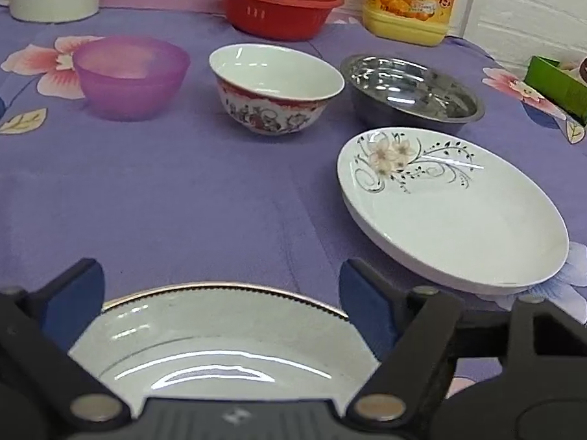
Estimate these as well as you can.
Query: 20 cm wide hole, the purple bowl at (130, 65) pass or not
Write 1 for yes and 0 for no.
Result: 1
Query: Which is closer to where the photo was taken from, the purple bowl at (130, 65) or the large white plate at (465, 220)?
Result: the large white plate
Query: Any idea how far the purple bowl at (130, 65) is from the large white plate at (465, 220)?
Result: 31.2 cm
